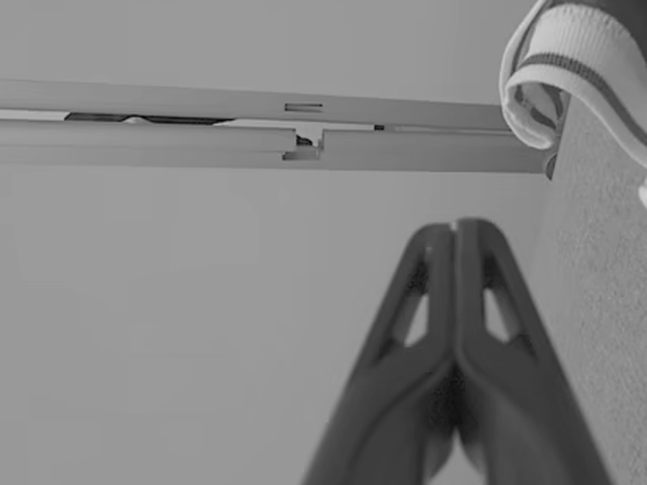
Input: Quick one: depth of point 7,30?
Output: The camera is 66.5 centimeters from point 7,30.
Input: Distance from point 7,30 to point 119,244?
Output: 22.4 centimeters
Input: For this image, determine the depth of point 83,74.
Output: 68.8 centimeters, roughly.
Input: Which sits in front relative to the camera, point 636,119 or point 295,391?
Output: Point 636,119 is closer.
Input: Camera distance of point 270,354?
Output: Maybe 87.6 centimeters.
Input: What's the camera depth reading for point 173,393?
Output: Looks like 89.6 centimeters.
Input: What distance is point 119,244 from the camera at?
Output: Around 78.5 centimeters.
